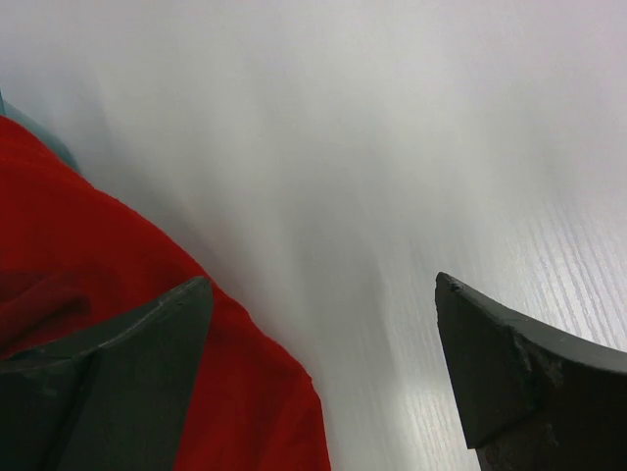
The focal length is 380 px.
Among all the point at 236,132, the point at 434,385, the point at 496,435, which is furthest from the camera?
the point at 236,132

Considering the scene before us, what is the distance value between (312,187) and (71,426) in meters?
0.158

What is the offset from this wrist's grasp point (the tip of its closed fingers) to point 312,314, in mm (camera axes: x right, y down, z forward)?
(-4, 22, 50)

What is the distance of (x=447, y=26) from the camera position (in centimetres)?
20.7

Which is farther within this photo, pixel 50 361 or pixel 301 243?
pixel 301 243

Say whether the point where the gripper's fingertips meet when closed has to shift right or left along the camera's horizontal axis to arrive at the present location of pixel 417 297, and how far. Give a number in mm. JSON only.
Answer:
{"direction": "right", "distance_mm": 49}

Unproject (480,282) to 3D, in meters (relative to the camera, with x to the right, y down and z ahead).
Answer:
(0.080, 0.023, 0.188)

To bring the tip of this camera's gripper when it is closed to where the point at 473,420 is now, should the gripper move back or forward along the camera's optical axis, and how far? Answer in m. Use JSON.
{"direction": "back", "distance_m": 0.040}

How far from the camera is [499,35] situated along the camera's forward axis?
202mm

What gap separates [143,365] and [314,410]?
11.2 centimetres

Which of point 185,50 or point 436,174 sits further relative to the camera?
point 185,50

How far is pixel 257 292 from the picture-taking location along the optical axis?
0.675 feet

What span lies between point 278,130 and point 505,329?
16.3 cm

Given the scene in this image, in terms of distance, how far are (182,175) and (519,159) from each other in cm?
18.3

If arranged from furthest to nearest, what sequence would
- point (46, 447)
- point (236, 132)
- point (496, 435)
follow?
1. point (236, 132)
2. point (496, 435)
3. point (46, 447)

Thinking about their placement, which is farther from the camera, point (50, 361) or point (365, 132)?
point (365, 132)

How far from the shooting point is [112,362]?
3.16 inches

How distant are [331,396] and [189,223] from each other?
122mm

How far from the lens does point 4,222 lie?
170 mm

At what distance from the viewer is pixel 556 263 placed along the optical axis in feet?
0.602

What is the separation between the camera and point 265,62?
0.222 m

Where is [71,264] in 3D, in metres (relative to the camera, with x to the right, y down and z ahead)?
(-0.116, 0.013, 0.177)

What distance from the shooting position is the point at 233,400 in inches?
7.11

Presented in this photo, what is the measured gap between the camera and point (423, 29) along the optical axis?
0.209 metres

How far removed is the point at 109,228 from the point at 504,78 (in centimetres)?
21.1

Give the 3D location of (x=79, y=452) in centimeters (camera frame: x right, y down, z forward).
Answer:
(-4.6, 4.2, 7.3)

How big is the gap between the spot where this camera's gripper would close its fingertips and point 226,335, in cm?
6.5
